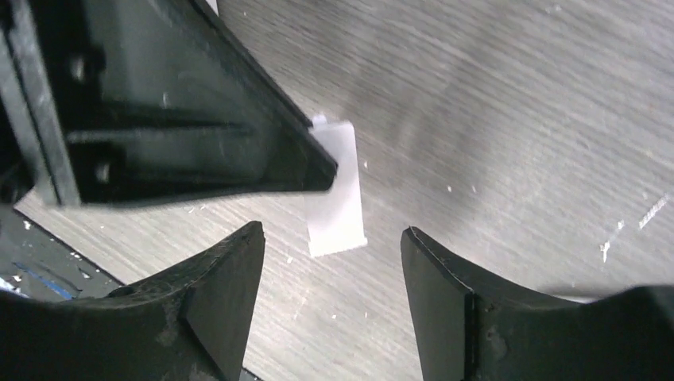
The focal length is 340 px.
Prompt: What's the depth to point x=224, y=111 in centimeters? A rough figure will do.
Response: Roughly 10 cm

Prompt: Would you say point x=524, y=128 lies more than 20 cm from where the camera is?
Response: Nope

Prompt: Point x=218, y=90 — depth in centimeters? A rough figure will do.
Response: Roughly 10 cm

Prompt: Determine whether point x=389, y=361 is positioned at a distance of less than 43 cm from the camera.
Response: Yep

Prompt: Please report the distance between the lens and point x=383, y=252. I need it in centimeters. A rough figure will do.
Response: Roughly 20 cm

Prompt: What's the range from the camera to point x=249, y=113 in centimeters? A rough figure will do.
Response: Roughly 11 cm

